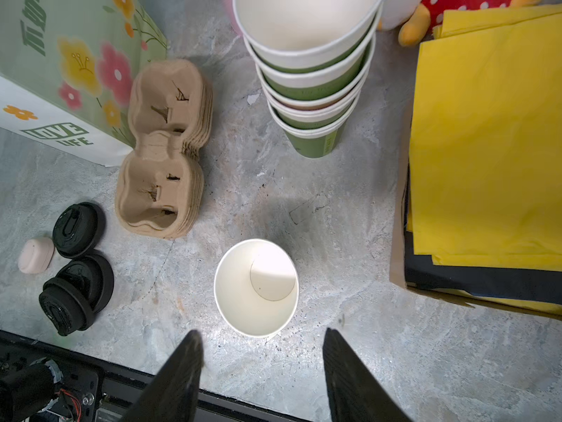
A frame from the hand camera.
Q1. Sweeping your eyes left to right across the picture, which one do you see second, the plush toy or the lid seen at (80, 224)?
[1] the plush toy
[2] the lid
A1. 1

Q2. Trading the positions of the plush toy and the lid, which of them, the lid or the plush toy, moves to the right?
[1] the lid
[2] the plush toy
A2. 1

